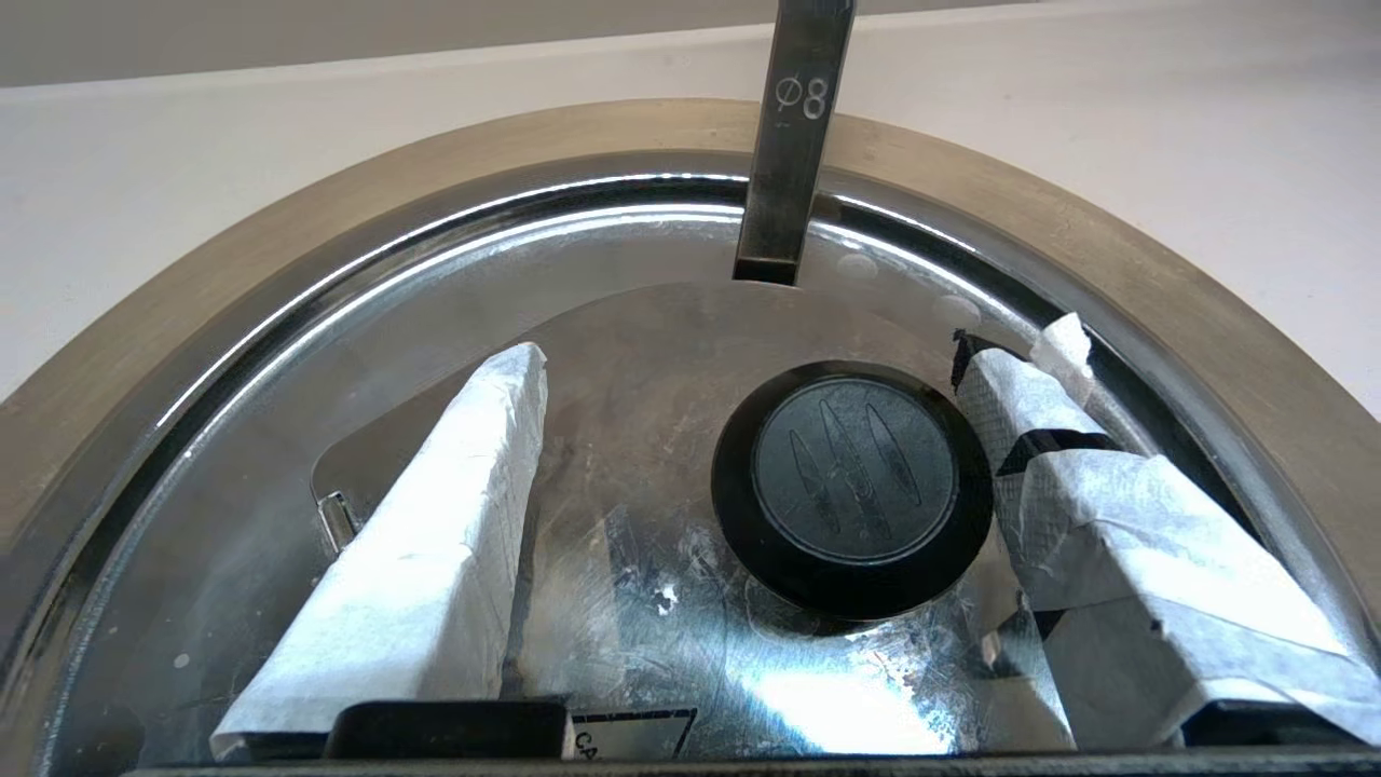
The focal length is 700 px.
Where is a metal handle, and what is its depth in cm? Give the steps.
Location: (769, 228)
Endpoints: (758, 133), (824, 144)
Apparent size = √((824 - 758)² + (144 - 133)²) = 67 px
True size ≈ 1.4 cm
Distance from the camera = focal length × true size / apparent size = 700 × 1.4 / 67 = 14.6 cm
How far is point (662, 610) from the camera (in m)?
0.133
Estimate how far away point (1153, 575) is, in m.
0.073
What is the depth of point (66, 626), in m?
0.124
